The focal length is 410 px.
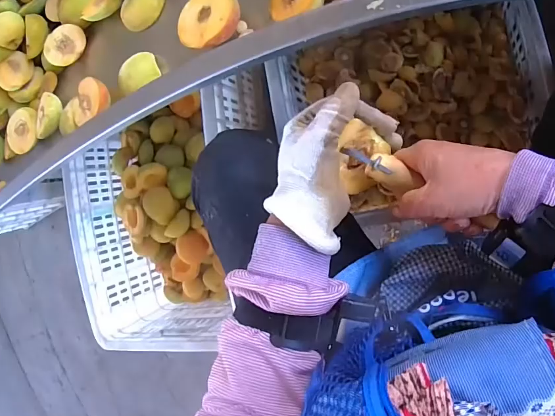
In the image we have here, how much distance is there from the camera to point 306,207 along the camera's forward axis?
301 millimetres

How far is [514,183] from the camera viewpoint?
0.235m

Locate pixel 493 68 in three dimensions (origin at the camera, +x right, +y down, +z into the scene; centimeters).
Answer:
(29.3, -21.2, 49.6)

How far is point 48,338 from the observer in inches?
48.38

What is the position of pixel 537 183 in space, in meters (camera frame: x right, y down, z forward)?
(0.166, -0.022, 0.224)

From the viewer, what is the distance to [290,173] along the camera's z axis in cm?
30.9

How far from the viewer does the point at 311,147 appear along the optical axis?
298 mm

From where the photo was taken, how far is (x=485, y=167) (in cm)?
24.9

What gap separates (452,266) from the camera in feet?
1.079

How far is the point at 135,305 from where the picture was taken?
0.817 meters

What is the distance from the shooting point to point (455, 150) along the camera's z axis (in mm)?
267

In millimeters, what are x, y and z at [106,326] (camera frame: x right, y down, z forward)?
(-347, 214, 722)
